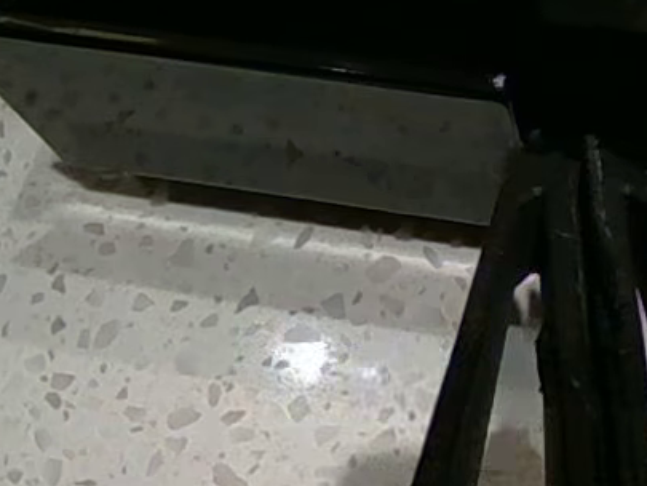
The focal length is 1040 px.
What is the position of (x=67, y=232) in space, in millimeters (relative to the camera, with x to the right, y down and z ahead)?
(-47, -2, 206)

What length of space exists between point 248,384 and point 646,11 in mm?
95

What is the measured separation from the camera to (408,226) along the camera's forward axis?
0.191 meters

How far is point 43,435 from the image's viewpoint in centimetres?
18.9

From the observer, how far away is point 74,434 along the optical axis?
188 millimetres

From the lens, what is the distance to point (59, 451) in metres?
0.188

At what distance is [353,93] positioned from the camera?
0.145 metres

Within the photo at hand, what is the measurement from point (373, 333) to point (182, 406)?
0.035 meters

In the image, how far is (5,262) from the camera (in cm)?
20.7

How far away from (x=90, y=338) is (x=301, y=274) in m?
0.039

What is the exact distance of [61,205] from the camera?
0.209 m

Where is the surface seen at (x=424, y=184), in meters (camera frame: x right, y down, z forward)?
(0.016, -0.009, 0.165)

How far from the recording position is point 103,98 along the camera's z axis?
0.549 ft

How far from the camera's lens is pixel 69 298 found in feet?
0.656

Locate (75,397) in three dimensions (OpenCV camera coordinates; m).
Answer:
(-0.042, 0.027, 0.191)
